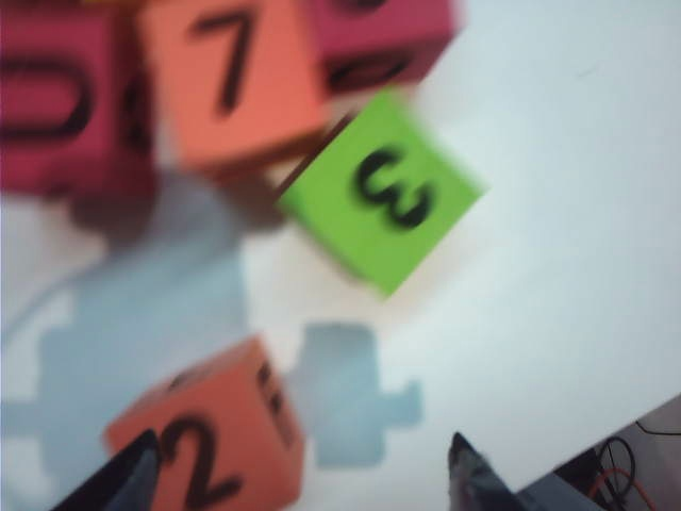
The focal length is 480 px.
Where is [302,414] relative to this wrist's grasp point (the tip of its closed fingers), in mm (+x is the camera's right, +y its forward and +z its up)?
(-12, 120, -32)

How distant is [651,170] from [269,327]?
0.185m

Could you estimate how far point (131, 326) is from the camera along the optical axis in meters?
0.209

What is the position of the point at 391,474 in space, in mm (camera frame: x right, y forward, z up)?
(19, 219, -98)

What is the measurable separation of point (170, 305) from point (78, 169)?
73mm

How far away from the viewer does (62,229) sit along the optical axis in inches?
8.05

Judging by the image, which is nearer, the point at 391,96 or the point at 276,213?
the point at 391,96

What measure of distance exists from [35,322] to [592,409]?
0.817ft

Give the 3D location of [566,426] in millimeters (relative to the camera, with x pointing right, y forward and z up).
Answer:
(100, 223, -78)

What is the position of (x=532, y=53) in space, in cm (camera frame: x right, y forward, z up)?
(8.0, 21.2, 8.9)

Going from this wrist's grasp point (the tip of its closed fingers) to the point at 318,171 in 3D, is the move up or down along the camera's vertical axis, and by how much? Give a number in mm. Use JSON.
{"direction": "up", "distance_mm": 66}

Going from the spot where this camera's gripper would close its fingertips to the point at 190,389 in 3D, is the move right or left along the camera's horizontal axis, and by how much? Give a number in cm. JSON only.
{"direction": "left", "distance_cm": 4.4}

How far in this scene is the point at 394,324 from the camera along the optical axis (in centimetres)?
21.6

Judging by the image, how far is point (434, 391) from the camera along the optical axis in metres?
0.219

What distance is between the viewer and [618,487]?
942 millimetres

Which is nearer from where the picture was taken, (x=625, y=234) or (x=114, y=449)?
(x=114, y=449)

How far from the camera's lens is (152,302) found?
20.9 centimetres

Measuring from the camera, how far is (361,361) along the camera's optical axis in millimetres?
216

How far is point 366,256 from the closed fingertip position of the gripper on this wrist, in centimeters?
8.0

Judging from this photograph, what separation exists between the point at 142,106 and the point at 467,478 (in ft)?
0.555

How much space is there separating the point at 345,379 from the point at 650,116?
180mm

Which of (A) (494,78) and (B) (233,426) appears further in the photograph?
(A) (494,78)

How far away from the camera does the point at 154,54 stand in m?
0.154

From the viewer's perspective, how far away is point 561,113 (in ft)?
0.705

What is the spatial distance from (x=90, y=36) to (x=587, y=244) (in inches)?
8.28
